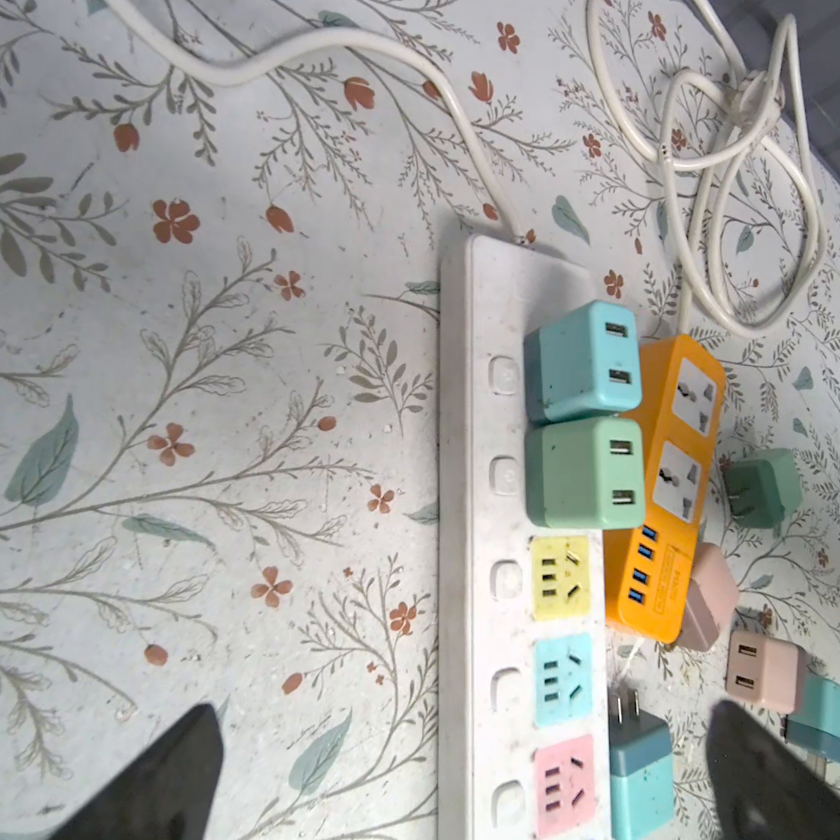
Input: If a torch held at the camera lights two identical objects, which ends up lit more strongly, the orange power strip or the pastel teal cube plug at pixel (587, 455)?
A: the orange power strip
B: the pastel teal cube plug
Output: B
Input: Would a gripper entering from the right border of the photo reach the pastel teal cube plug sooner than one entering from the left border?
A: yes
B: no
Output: A
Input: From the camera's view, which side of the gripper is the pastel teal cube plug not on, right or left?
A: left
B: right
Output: A
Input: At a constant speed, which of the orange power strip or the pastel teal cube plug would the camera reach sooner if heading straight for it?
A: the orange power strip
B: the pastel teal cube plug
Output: B
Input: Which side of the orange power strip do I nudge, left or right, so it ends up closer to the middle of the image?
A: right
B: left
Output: A
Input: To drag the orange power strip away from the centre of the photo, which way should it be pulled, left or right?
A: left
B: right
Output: B
